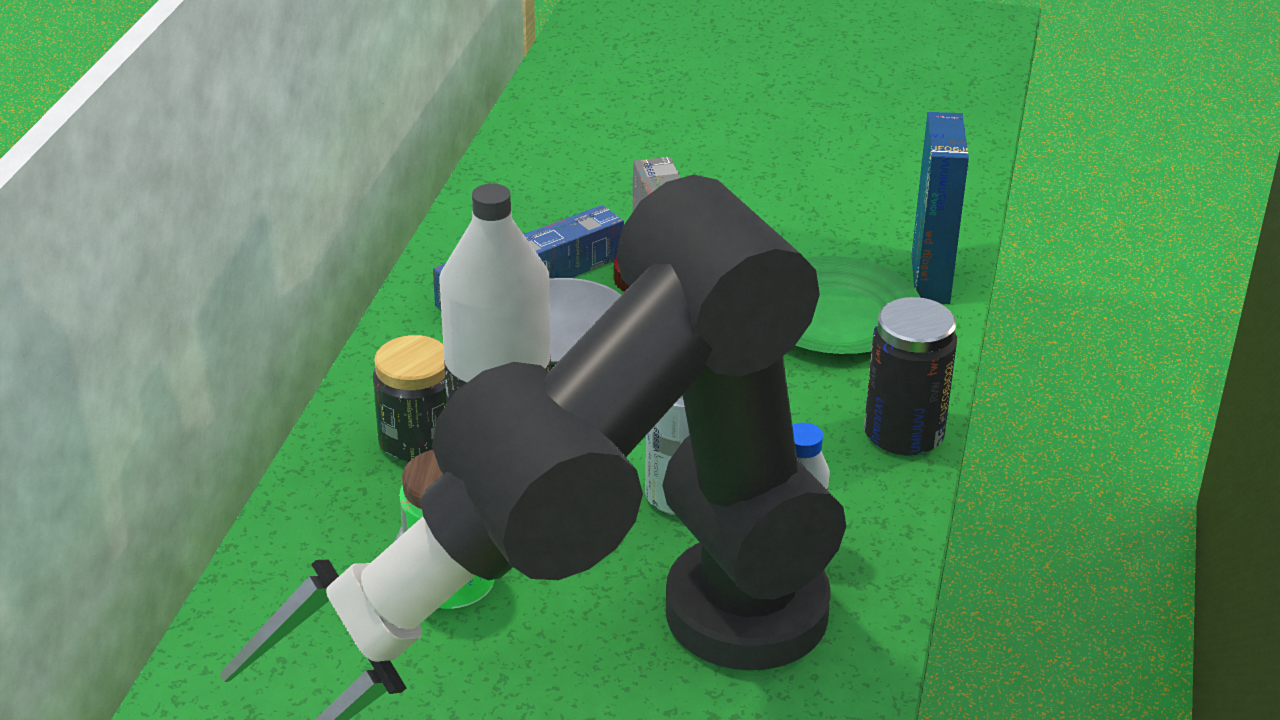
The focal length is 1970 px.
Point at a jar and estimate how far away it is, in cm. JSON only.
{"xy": [910, 376], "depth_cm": 171.2}
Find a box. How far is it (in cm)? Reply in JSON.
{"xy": [939, 205], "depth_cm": 189.7}
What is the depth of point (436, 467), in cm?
156.4
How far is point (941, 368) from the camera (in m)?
1.714
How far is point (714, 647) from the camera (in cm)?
154.1
